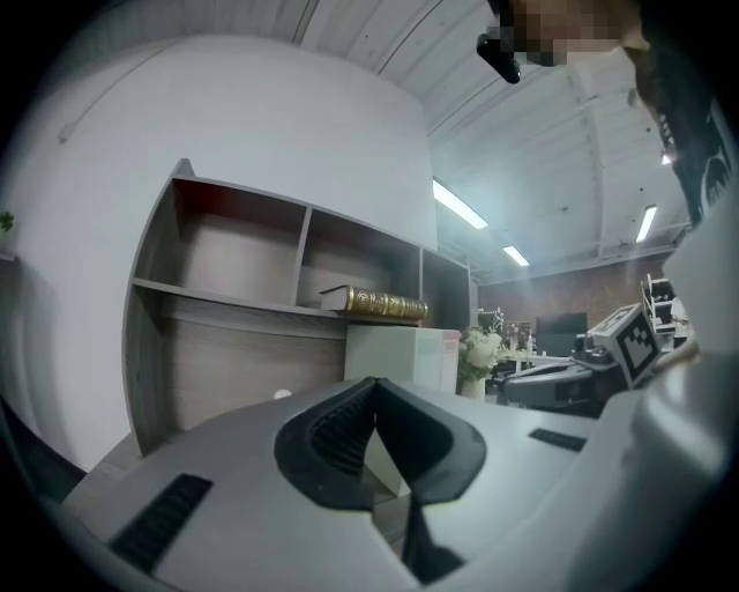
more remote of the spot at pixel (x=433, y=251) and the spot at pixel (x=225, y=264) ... spot at pixel (x=433, y=251)
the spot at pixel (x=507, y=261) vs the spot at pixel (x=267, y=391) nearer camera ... spot at pixel (x=267, y=391)
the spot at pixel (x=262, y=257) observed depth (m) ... 0.383
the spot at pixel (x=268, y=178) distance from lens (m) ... 0.407
